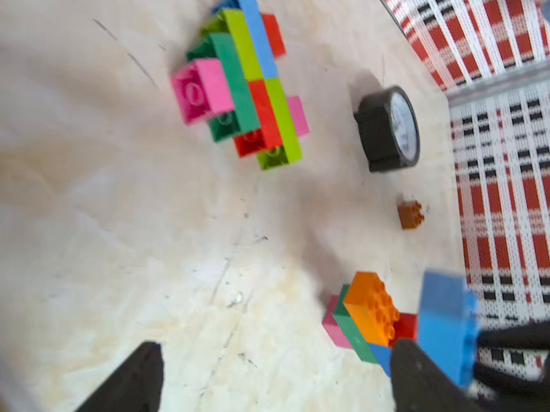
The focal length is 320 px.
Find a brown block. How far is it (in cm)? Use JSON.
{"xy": [410, 215], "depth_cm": 45.6}
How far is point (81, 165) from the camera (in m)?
0.170
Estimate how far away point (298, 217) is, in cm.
29.7
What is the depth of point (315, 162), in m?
0.333
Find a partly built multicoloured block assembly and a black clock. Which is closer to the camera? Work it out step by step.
Partly built multicoloured block assembly: at (243, 80), depth ≈ 22.6 cm
Black clock: at (389, 131), depth ≈ 39.3 cm
Depths: 22.6 < 39.3
Answer: partly built multicoloured block assembly
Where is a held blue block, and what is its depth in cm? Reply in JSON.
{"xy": [444, 329], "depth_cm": 14.6}
